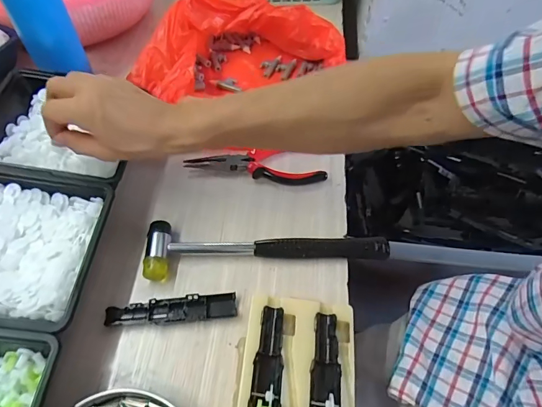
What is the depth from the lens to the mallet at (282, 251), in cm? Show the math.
Opposite edges: (144, 251), (390, 251)
Actual span across the line of sight ≈ 24.7 cm
Span in the image = 390 − 144 = 246 px
Focal length ≈ 390 px
Distance = focal length × actual span ÷ span in the image = 390 × 24.7 ÷ 246 = 39.2 cm
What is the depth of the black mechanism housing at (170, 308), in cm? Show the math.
Opposite edges: (105, 314), (236, 304)
Actual span across the line of sight ≈ 12.2 cm
Span in the image = √((236 − 105)² + (314 − 304)²) = 131 px
Distance = focal length × actual span ÷ span in the image = 390 × 12.2 ÷ 131 = 36.3 cm
